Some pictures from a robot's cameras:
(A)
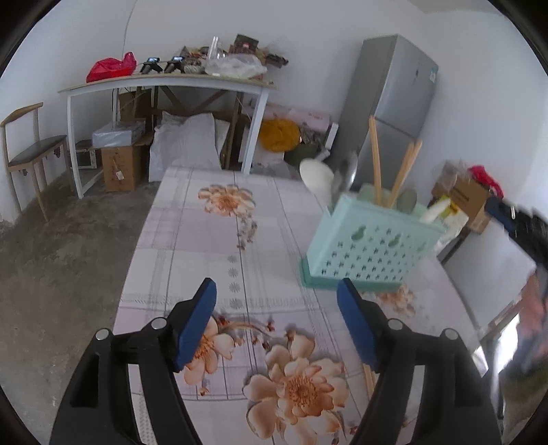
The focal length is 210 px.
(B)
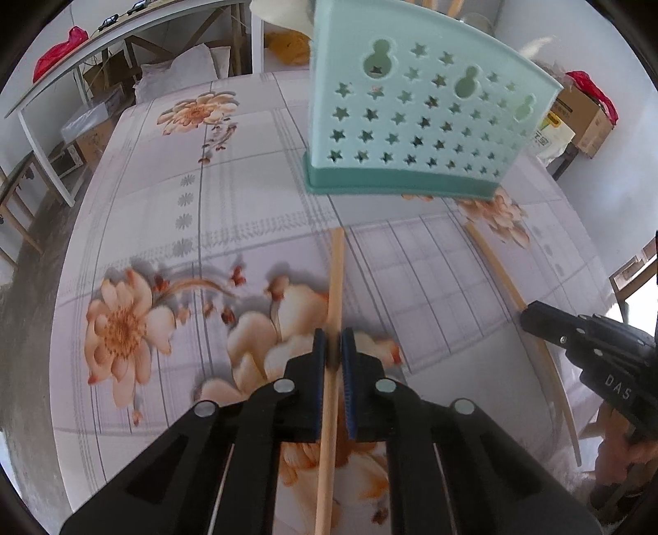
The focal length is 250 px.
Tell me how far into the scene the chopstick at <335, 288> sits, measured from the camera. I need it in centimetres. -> 14.4
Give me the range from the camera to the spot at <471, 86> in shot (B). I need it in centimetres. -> 10.4
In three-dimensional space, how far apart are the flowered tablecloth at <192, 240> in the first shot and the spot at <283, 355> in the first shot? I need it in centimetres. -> 20.4
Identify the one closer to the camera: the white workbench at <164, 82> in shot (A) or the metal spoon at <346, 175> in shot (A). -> metal spoon
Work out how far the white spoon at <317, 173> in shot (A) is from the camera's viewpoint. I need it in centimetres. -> 24.5
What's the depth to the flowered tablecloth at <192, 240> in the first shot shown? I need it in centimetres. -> 29.8
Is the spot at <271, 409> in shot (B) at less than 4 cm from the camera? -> No.
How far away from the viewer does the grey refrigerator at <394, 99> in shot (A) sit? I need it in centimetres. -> 131.4
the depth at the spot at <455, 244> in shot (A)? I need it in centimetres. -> 116.3
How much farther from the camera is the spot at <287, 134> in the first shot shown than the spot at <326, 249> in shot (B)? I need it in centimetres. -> 141.1
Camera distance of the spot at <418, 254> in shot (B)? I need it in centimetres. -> 16.2
